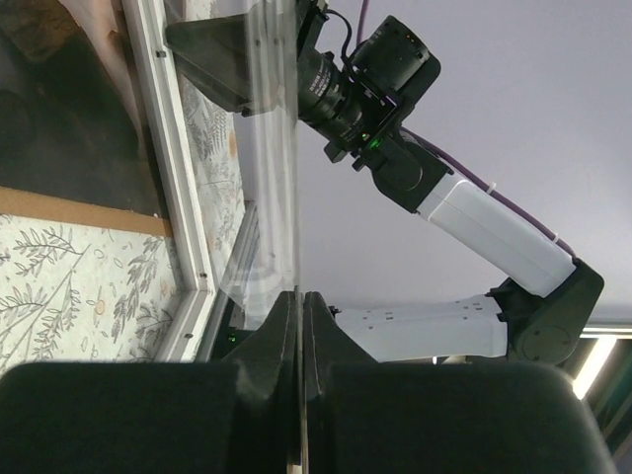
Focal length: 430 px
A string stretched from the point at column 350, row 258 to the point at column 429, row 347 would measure 36.6 cm.
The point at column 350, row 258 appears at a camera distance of 84.9 cm.
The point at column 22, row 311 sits 19.6 cm from the camera.
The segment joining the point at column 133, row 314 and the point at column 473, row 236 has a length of 32.9 cm.
